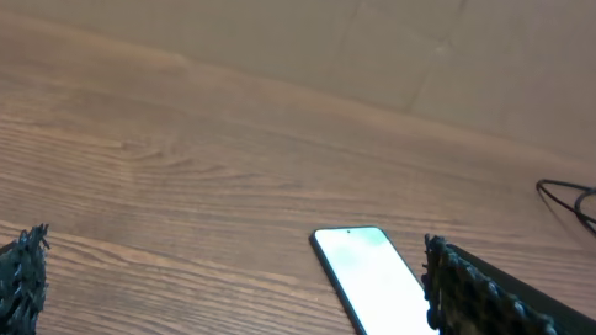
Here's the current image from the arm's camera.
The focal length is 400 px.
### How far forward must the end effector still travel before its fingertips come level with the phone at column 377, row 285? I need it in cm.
Approximately 15.4 cm.

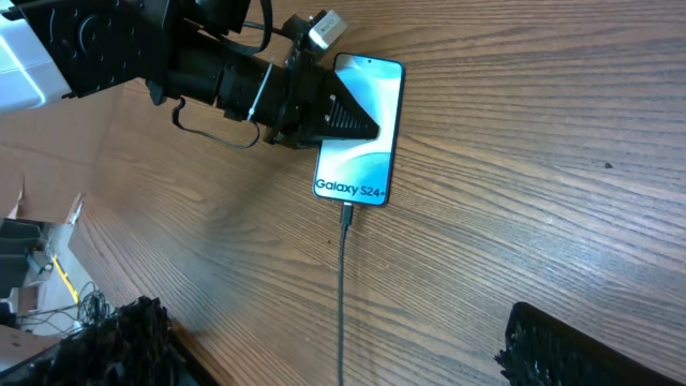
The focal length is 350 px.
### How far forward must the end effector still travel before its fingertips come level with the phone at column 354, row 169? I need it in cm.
Approximately 27.3 cm.

